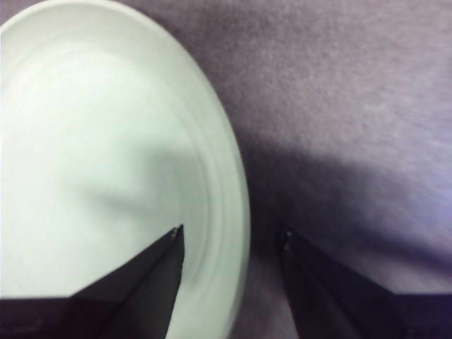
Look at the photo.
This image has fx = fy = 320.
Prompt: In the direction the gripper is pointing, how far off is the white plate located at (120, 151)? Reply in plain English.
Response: The along-axis distance from the fingertips to the white plate located at (120, 151) works out to 3.4 cm.

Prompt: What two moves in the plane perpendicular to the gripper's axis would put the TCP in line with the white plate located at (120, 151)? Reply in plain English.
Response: Aligning the claw with the white plate located at (120, 151) in the tool frame takes 5.4 cm left and 2.6 cm up.

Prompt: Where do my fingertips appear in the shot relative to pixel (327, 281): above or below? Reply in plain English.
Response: The fingertips appear above pixel (327, 281) in the shot.

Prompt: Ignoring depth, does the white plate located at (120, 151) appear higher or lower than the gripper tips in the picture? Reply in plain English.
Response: In the picture, the white plate located at (120, 151) appears higher than the gripper tips.

